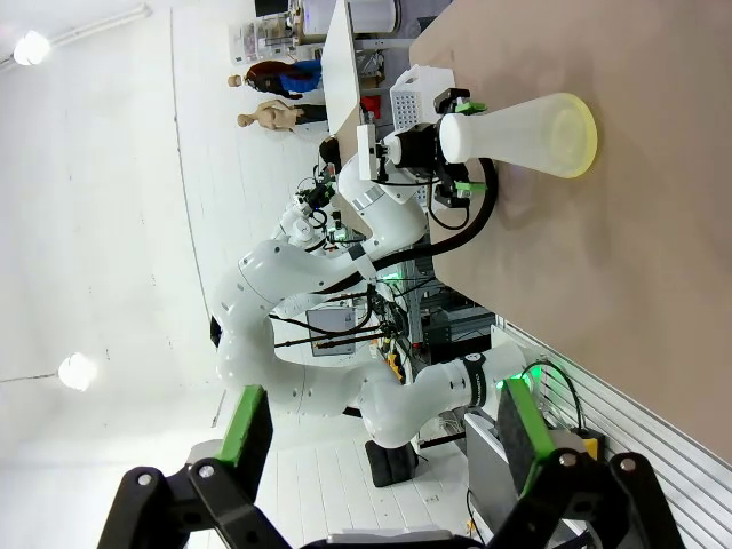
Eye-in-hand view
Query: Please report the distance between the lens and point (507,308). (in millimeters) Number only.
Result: 695
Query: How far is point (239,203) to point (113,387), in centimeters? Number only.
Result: 265.1
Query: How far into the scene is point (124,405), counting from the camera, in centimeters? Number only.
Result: 403.9
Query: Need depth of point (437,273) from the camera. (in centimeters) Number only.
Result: 103.5
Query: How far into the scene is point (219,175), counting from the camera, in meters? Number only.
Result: 4.202
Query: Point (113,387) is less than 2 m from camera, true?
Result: no
